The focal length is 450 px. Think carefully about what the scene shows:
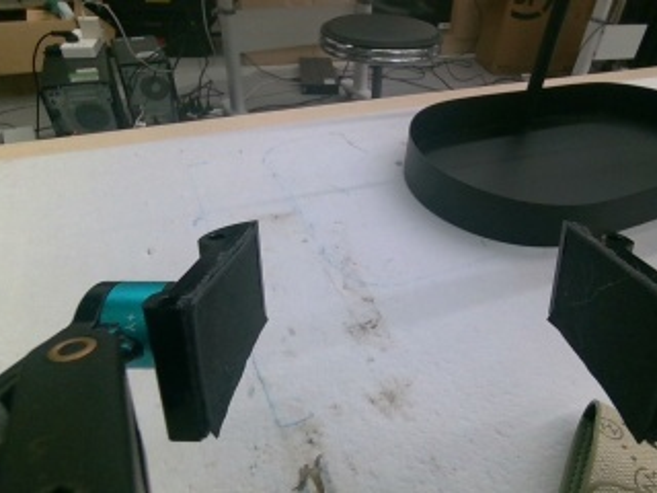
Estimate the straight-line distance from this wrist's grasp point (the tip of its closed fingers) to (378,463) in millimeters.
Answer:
85

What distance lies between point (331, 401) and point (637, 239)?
0.716 ft

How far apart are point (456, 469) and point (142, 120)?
5.160ft

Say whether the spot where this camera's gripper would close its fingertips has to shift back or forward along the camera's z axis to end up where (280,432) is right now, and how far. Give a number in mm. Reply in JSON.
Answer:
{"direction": "forward", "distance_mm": 57}

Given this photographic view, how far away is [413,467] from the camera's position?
15.8 cm

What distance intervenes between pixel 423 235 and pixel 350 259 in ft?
0.166

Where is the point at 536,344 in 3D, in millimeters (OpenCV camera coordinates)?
(97, 46, 200)

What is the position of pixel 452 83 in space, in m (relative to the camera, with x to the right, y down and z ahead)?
(0.668, -0.877, 2.336)

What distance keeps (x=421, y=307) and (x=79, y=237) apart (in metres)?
0.195

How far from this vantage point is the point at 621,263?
8.1cm

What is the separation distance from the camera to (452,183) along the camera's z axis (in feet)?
0.848

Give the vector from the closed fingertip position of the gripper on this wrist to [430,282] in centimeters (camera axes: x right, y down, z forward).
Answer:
(3.4, 1.2, 12.0)

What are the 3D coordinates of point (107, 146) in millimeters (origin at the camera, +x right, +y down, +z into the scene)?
(-166, -76, 353)

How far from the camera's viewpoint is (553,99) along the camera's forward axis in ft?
1.275

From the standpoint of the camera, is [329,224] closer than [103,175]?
Yes

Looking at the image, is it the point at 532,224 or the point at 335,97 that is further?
the point at 335,97

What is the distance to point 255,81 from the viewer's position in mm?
2258

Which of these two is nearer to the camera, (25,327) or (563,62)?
(25,327)

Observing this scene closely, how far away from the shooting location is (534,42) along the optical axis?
2.331 m

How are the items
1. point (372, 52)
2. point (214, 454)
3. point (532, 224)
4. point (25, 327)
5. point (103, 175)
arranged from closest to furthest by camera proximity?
1. point (214, 454)
2. point (25, 327)
3. point (532, 224)
4. point (103, 175)
5. point (372, 52)

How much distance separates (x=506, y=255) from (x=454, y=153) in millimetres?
122

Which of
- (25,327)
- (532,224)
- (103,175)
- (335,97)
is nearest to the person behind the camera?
(25,327)

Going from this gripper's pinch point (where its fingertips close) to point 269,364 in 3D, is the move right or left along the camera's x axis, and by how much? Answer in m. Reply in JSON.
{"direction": "left", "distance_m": 0.045}

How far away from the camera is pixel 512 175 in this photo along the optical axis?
1.050 feet

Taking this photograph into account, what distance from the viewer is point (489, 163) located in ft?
1.094

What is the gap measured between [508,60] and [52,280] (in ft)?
8.774

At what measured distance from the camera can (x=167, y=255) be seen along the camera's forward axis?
0.821 ft
